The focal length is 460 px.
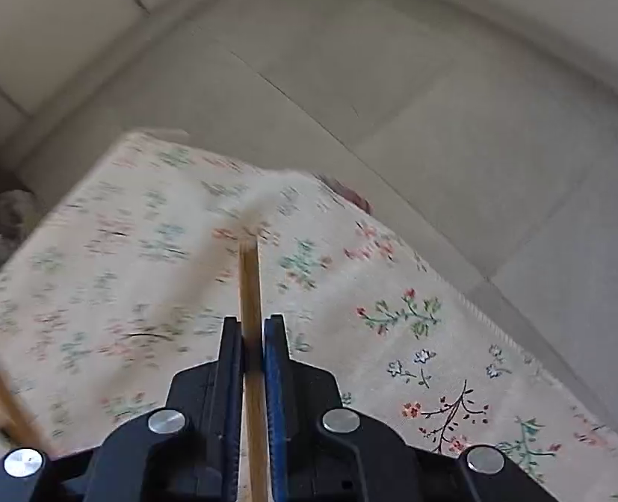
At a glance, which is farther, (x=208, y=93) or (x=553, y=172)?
(x=208, y=93)

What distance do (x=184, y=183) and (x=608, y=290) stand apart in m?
0.505

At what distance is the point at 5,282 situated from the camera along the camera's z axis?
0.433m

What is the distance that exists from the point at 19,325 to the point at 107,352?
0.140 metres

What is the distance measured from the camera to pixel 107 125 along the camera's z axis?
983mm

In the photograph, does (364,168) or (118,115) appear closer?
(364,168)

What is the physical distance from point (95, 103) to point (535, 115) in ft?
3.322

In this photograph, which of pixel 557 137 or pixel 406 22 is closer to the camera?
pixel 557 137

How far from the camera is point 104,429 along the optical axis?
327 millimetres

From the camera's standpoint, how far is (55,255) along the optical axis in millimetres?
423

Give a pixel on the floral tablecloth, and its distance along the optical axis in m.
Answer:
(412, 323), 0.288 m

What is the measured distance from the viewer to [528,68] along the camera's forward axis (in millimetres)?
654

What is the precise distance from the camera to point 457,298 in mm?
293

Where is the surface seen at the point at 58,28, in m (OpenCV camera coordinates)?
(-0.583, -0.525, 0.880)

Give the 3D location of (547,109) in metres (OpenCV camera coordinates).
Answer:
(0.369, -0.206, 0.612)

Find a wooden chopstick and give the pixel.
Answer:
(249, 293)

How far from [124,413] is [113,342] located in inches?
2.37

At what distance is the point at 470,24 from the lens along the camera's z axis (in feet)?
2.409

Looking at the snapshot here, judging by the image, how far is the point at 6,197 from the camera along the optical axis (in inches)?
31.92
